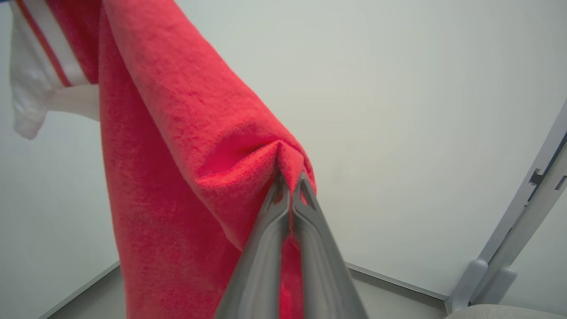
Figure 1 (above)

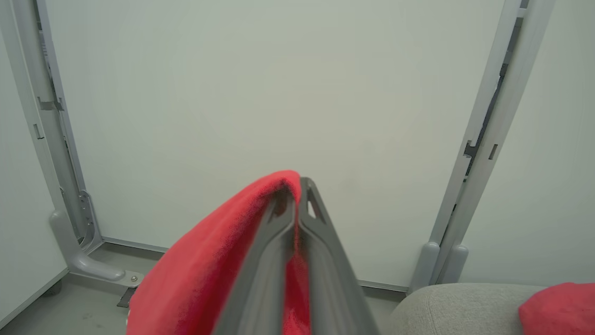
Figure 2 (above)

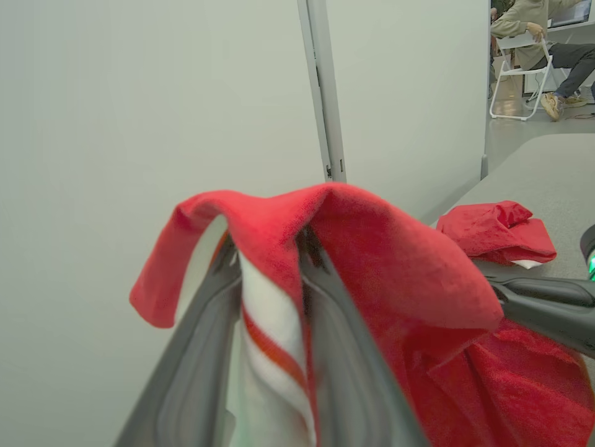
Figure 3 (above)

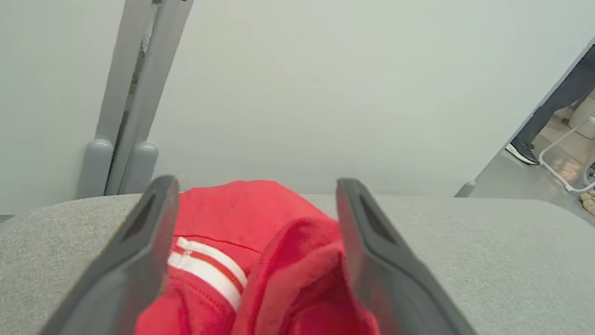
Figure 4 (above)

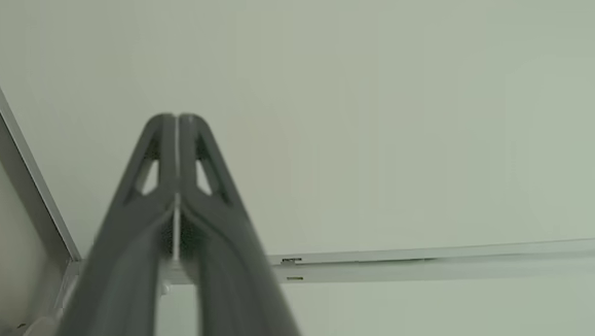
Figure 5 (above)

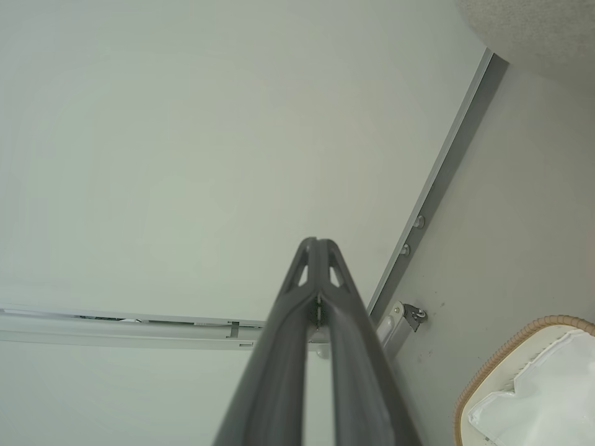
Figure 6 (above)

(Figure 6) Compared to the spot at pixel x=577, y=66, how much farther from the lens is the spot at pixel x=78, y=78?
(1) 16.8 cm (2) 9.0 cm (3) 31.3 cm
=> 3
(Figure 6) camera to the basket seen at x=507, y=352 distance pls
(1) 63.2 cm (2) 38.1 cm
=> 2
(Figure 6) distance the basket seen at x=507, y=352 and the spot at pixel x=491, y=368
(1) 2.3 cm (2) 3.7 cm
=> 2
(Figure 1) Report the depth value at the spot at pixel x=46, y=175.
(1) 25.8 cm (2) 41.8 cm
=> 2
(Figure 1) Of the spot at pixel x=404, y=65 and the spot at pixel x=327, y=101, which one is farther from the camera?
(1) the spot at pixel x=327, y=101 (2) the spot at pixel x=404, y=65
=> 1
